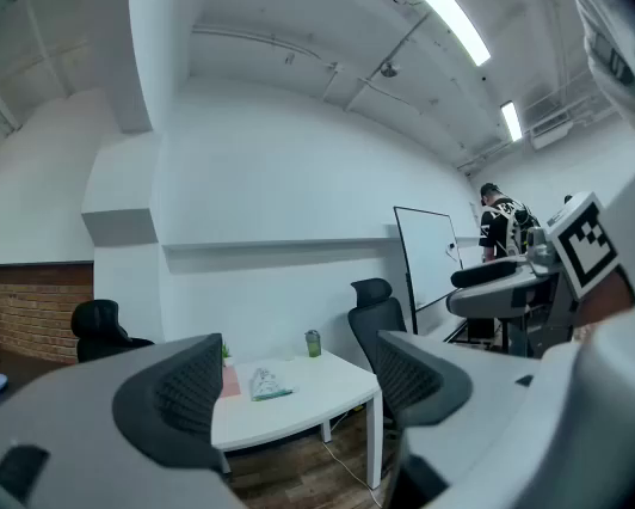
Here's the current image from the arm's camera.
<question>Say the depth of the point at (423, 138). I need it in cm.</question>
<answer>approximately 227.3 centimetres</answer>
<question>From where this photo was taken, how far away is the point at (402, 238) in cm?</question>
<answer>approximately 139.6 centimetres</answer>
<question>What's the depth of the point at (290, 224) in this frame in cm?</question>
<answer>approximately 112.4 centimetres</answer>
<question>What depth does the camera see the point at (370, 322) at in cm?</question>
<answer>approximately 105.3 centimetres</answer>
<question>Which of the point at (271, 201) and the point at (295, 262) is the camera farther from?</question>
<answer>the point at (295, 262)</answer>
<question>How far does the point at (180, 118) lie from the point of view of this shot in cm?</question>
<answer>approximately 87.8 centimetres</answer>
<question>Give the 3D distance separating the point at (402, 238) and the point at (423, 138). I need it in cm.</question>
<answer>approximately 208.6 centimetres</answer>
